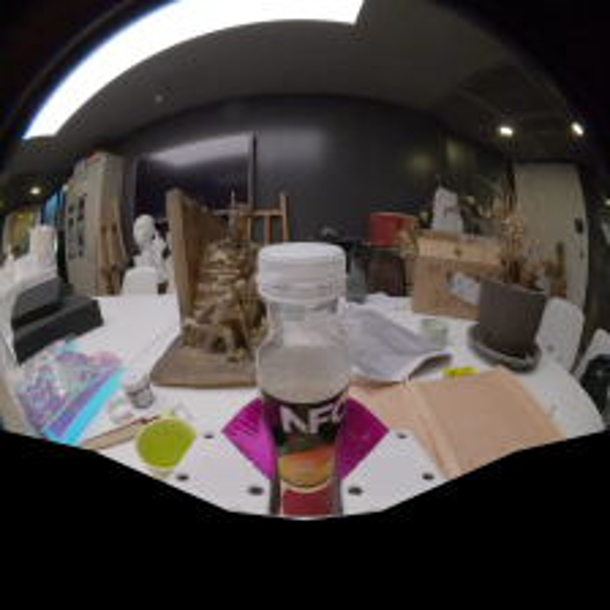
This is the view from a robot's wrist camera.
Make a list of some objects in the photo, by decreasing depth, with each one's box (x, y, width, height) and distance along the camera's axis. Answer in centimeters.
- white plaster bust: [133, 215, 33, 68]; 206.4 cm
- red box: [368, 212, 49, 33]; 201.4 cm
- cardboard box: [411, 237, 87, 84]; 72.9 cm
- small white jar: [419, 319, 30, 27]; 55.0 cm
- bronze sculpture: [152, 191, 115, 196]; 44.2 cm
- small white jar: [120, 370, 35, 38]; 31.1 cm
- brown wooden board: [349, 368, 215, 111]; 29.2 cm
- green cup: [136, 411, 60, 68]; 20.4 cm

